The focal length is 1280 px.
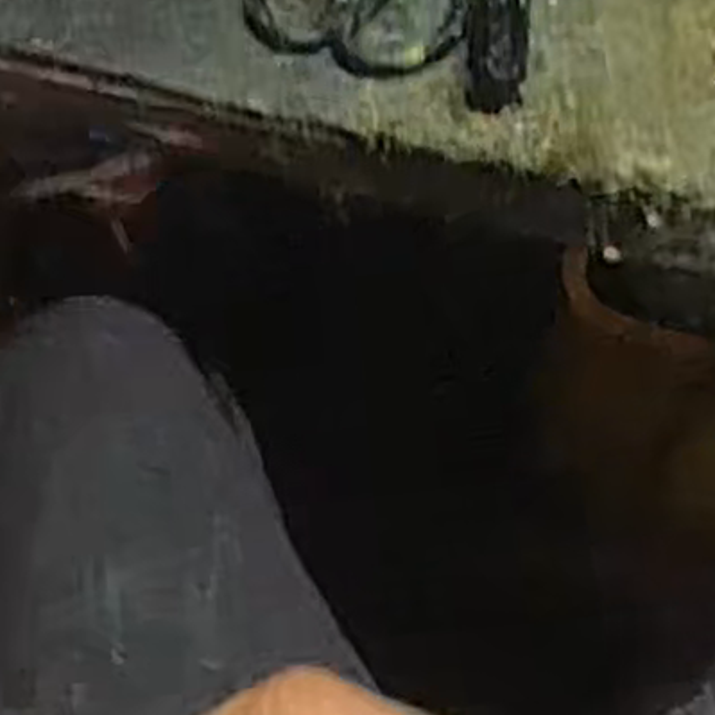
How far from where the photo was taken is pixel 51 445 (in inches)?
22.42

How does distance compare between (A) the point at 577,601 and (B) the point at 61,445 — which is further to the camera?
(A) the point at 577,601

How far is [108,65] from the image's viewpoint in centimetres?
55.2

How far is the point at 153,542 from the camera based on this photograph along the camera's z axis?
1.778 ft

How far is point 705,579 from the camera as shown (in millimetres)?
972

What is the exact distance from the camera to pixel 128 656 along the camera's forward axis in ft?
1.643

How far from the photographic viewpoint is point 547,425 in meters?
0.991

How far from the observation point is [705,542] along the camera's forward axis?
967 millimetres

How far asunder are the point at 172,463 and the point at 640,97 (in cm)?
26.1

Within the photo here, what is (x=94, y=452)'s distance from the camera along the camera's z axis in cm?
56.4

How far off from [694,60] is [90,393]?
12.13 inches

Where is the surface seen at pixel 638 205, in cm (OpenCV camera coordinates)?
(11.7, -6.4, 53.9)

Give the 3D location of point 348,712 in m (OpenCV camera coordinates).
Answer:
(-0.001, 0.047, 0.175)

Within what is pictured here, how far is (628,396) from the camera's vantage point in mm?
962

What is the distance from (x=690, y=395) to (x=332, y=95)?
485 mm

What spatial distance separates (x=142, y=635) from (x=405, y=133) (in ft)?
0.764

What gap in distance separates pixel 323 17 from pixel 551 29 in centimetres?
10.2

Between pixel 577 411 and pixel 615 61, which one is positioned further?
pixel 577 411

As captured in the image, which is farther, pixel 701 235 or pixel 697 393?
pixel 697 393

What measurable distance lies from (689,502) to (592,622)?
11.8cm

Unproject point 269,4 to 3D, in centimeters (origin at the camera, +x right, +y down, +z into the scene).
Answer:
(-3.9, -15.9, 56.5)
